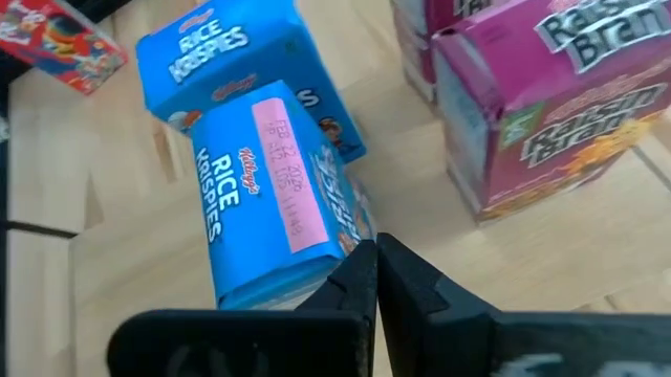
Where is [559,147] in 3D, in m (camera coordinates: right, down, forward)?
(0.082, -0.016, 0.127)

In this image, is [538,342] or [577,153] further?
[577,153]

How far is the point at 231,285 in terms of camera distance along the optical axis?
104 millimetres

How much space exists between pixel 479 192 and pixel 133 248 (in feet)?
0.87

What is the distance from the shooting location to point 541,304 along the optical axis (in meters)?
0.18

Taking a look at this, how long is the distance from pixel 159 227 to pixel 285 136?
0.661 ft

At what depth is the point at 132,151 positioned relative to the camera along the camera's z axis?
0.38 metres

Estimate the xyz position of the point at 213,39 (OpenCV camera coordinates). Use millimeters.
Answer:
(-51, -60, 135)

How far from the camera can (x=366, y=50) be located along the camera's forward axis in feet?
1.07

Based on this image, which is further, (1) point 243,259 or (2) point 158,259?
(2) point 158,259

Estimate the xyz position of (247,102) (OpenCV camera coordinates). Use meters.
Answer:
(-0.036, -0.034, 0.133)

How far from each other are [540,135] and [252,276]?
10.3 cm

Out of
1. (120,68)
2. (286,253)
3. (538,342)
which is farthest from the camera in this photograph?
(120,68)

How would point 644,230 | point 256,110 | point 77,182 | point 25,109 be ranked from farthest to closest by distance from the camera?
point 25,109, point 77,182, point 644,230, point 256,110

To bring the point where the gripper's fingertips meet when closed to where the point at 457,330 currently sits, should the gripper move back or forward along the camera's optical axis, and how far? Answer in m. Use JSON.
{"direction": "back", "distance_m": 0.063}

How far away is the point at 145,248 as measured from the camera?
27.1 cm

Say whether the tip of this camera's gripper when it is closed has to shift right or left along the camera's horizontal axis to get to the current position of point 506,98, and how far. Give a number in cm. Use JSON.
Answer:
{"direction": "right", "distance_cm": 3.5}

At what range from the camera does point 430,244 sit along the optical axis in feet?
0.68

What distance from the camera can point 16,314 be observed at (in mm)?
351

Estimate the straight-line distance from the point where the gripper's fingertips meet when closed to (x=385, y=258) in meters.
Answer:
0.02

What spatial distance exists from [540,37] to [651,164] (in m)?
0.15

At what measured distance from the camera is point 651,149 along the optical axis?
18.9 cm

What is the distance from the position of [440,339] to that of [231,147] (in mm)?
99

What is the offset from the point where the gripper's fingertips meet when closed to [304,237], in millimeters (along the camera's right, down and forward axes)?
(-22, -4, -4)

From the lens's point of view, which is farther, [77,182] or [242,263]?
[77,182]

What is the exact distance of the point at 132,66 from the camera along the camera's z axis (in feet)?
1.41
